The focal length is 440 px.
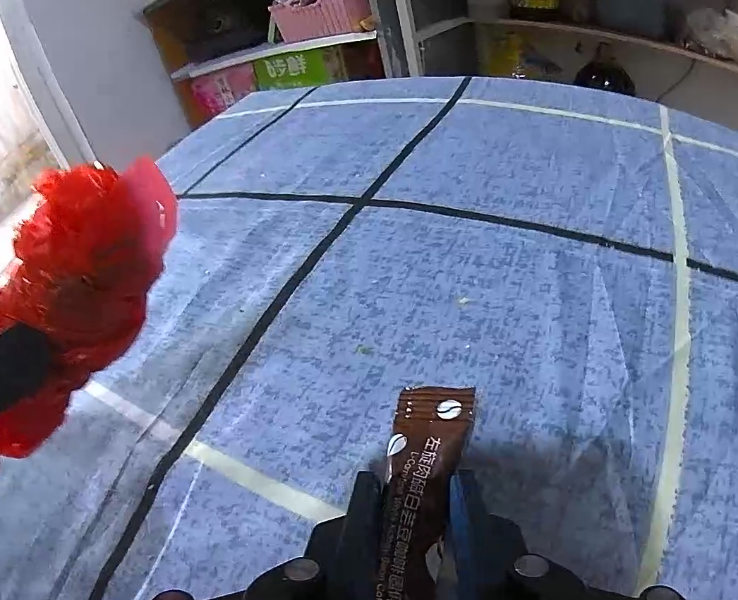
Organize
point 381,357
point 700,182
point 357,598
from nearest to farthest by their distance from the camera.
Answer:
point 357,598
point 381,357
point 700,182

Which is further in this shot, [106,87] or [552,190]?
[106,87]

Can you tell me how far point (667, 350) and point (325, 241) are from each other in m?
0.164

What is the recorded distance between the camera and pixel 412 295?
0.586ft

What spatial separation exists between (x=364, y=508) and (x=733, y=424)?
0.418 ft

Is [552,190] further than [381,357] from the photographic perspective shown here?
Yes

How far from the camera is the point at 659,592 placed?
0.172 ft

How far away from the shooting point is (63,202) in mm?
91

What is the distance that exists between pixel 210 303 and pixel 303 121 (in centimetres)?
21.9

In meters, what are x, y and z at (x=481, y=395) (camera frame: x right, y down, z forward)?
(0.038, 0.031, 0.139)

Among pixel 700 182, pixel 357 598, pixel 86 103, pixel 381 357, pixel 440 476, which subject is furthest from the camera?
pixel 86 103

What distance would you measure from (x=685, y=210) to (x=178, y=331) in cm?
26.9

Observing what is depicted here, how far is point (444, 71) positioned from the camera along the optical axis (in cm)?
87.9

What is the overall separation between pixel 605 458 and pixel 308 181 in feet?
0.756

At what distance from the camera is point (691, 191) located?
19.7 centimetres

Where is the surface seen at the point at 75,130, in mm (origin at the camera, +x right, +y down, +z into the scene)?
(-776, -484, 899)

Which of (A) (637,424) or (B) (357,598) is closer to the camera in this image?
(B) (357,598)

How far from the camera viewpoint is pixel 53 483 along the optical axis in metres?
0.152

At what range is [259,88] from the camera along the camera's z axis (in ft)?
3.369

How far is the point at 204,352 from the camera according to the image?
184 mm

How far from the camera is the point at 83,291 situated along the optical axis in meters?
0.095

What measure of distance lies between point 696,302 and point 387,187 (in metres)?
0.172

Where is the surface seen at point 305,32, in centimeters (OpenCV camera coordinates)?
(-14.4, -56.6, 78.1)
